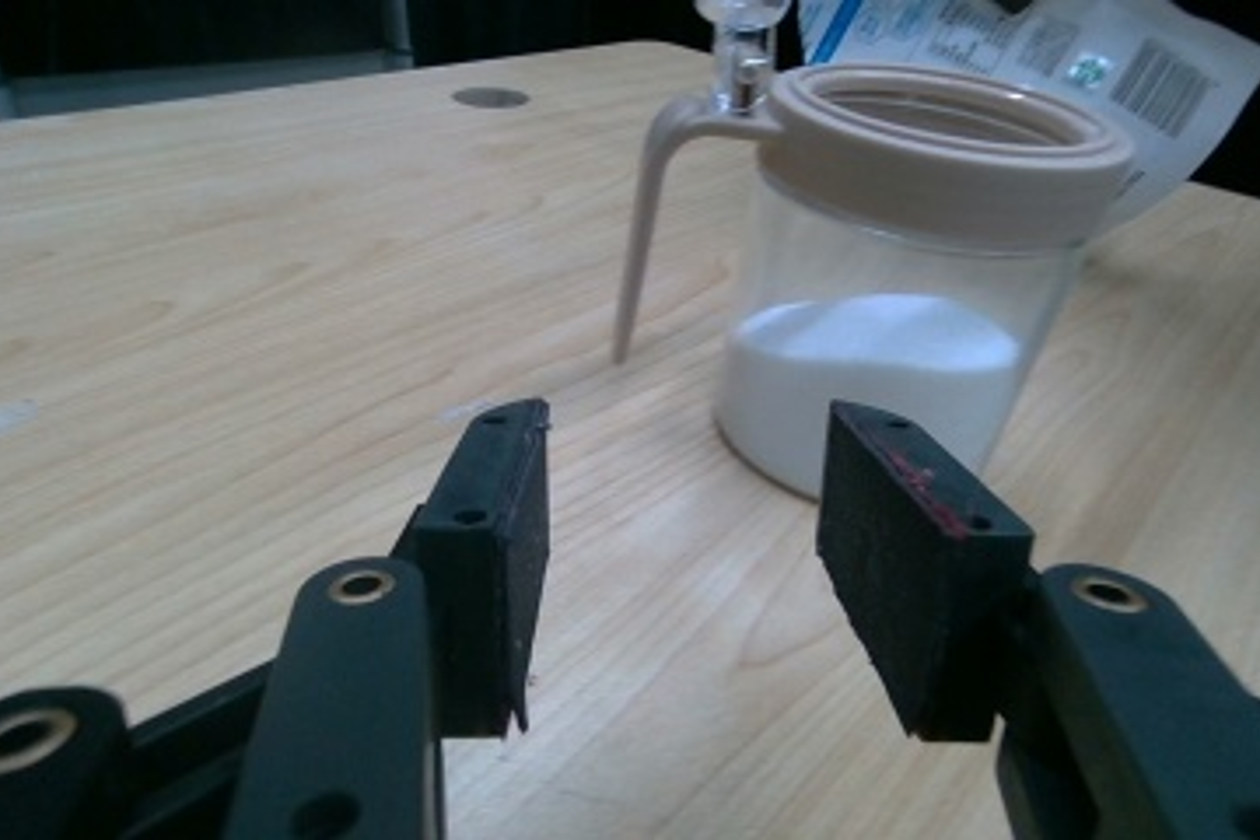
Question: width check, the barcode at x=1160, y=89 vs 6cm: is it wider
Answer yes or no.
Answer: no

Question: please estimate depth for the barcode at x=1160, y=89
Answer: 29.5cm

